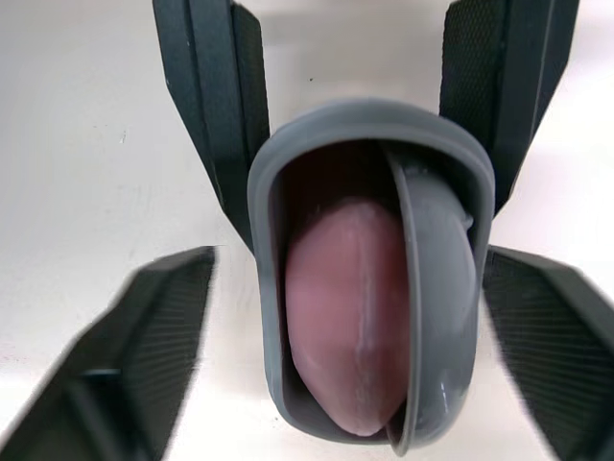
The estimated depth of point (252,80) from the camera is 3 in.
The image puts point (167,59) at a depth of 3 in.
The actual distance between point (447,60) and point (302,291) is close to 2 in.
